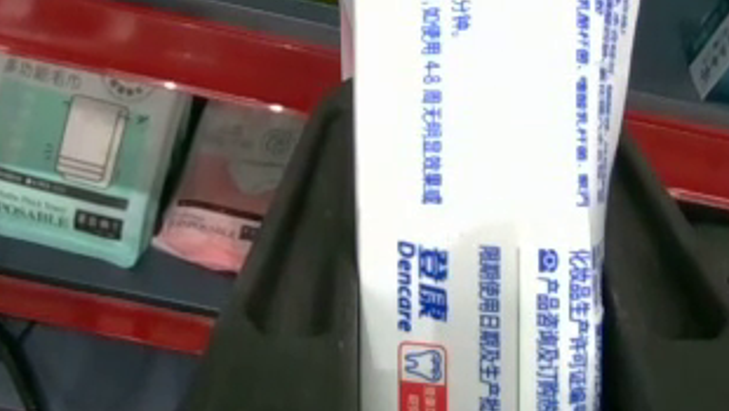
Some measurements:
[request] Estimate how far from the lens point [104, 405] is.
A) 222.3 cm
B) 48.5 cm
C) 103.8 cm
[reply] C
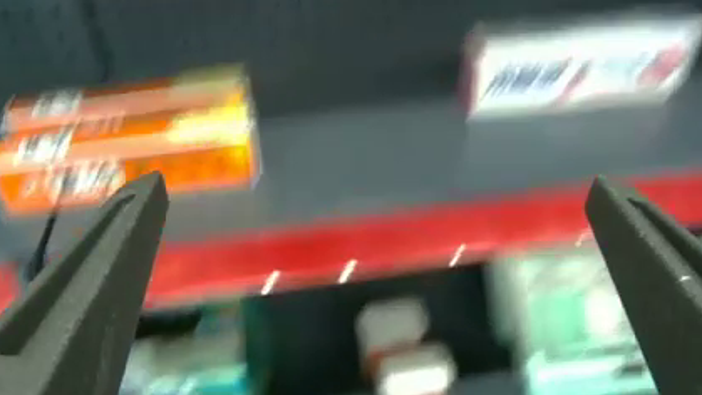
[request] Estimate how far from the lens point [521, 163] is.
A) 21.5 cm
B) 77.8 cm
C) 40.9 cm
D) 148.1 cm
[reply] C
